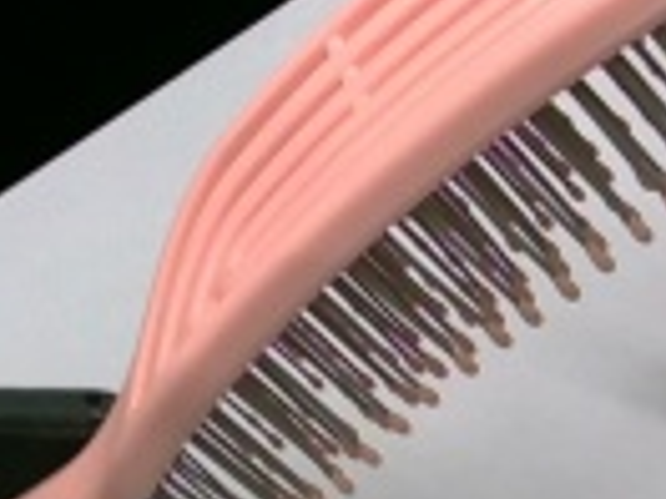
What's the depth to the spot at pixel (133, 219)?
450 millimetres.
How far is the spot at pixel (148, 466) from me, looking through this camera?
151 millimetres.
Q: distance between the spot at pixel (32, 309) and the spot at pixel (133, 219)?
58 millimetres.
